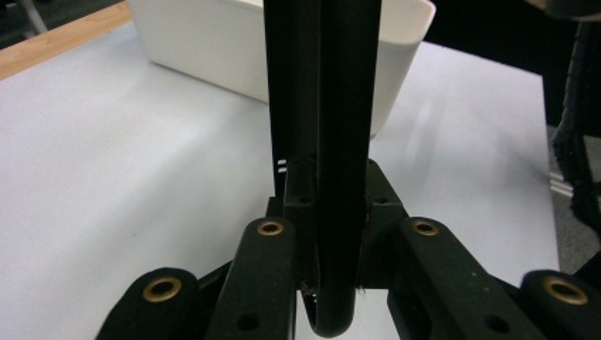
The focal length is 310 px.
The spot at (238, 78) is 2 centimetres above the tabletop.
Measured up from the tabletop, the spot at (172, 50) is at 3 centimetres.
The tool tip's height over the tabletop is 10 centimetres.
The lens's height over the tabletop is 19 centimetres.
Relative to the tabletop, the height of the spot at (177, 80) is 0 centimetres.
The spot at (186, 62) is 2 centimetres above the tabletop.
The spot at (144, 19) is 5 centimetres above the tabletop.
